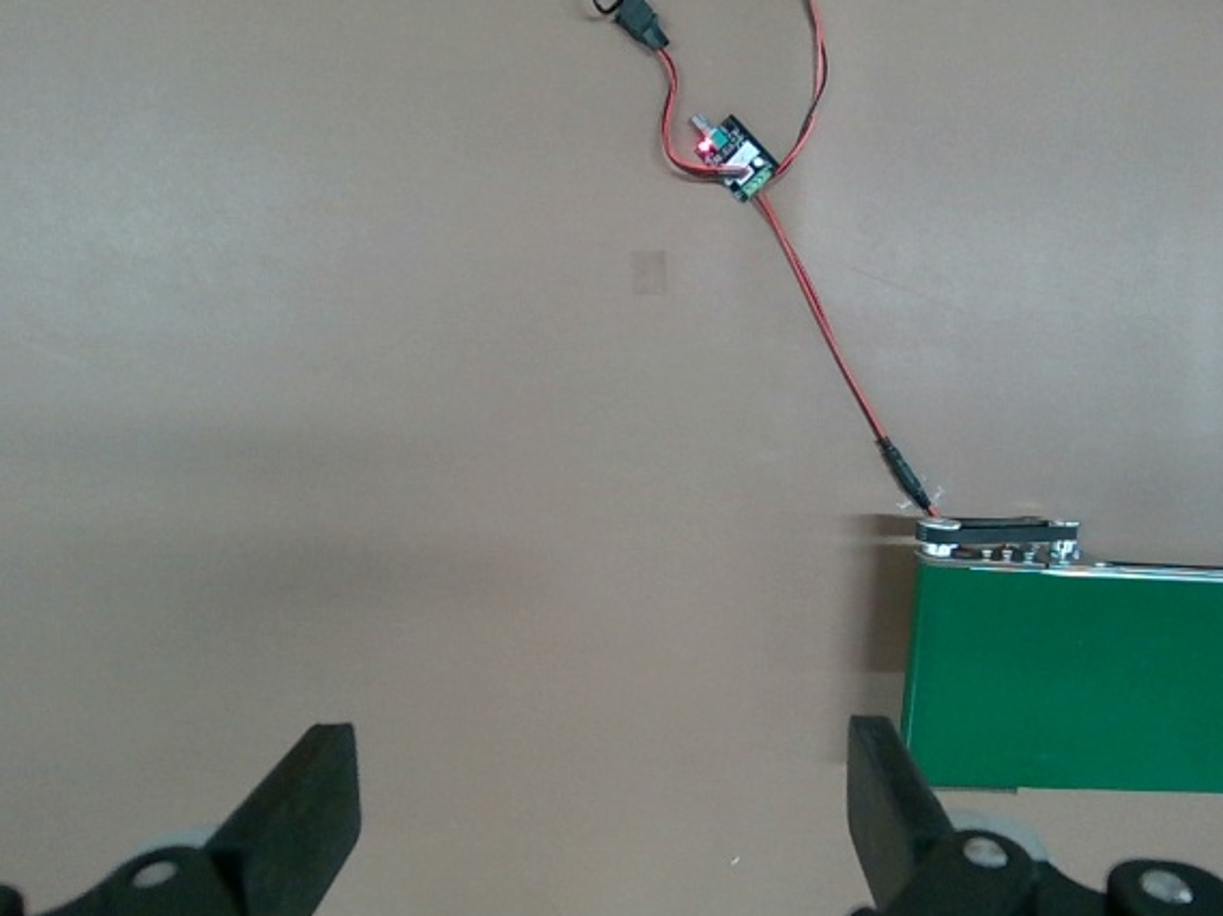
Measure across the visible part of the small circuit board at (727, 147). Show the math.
Real span ≈ 6.4 cm
Edges: (698, 117), (763, 186)
Span in pixels = √((763 - 698)² + (186 - 117)²) = 95 px
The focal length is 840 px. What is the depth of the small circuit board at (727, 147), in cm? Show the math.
Depth = focal length × real span / span in pixels = 840 × 6.4 / 95 = 56.6 cm
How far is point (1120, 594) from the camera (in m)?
0.540
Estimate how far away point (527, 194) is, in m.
0.559
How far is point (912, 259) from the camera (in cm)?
57.8
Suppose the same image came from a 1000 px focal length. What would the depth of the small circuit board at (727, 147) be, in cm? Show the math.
Depth = focal length × real span / span in pixels = 1000 × 6.4 / 95 = 67.4 cm
